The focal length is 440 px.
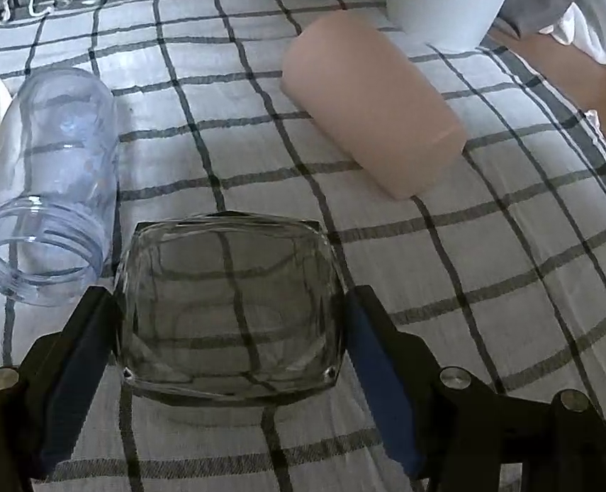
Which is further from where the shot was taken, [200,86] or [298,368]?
[200,86]

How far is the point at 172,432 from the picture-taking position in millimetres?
170

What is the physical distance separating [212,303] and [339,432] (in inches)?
4.26

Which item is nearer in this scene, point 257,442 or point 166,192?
point 257,442

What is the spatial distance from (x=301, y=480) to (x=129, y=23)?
1.256 feet

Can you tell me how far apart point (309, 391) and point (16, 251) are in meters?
0.180

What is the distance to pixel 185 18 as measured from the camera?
35.0 centimetres

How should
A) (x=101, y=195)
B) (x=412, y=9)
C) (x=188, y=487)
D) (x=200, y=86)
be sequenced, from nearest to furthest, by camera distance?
(x=188, y=487) → (x=101, y=195) → (x=200, y=86) → (x=412, y=9)

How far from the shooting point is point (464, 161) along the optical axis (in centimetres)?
28.2

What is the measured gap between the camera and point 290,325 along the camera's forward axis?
108 mm

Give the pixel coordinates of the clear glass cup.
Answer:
[229, 316]

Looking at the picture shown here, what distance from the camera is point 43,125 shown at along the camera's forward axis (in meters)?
0.173

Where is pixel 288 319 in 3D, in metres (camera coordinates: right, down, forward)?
(-0.003, 0.018, 0.108)

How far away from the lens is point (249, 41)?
33.7 centimetres

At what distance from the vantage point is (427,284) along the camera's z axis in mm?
227

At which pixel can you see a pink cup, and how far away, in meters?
(371, 105), 0.228 meters

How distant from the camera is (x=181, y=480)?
0.159 metres

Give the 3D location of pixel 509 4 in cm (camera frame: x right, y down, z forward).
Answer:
(25.3, -26.1, 40.6)

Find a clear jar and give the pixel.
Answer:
(52, 191)

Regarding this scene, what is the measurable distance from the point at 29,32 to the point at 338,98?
1.057ft
